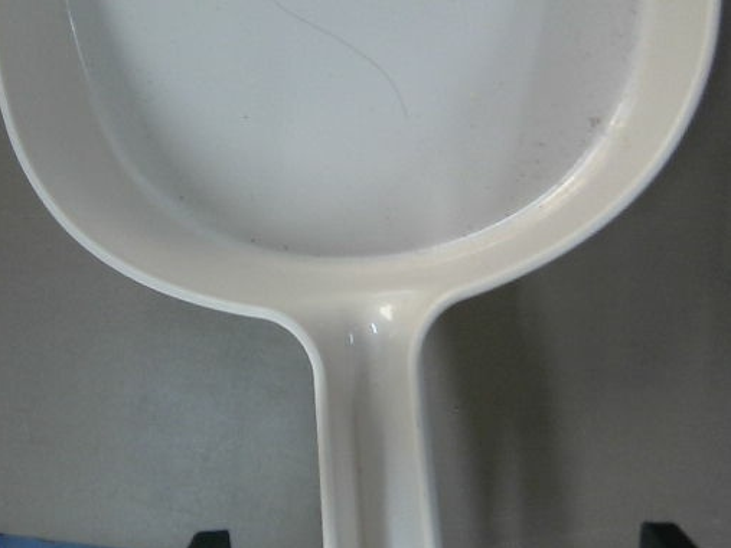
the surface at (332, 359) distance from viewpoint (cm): 18.2
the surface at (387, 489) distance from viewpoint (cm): 17.4
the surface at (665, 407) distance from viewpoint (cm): 22.6
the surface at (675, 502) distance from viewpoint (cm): 22.5
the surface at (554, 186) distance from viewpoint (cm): 22.7
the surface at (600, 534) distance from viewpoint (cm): 22.9
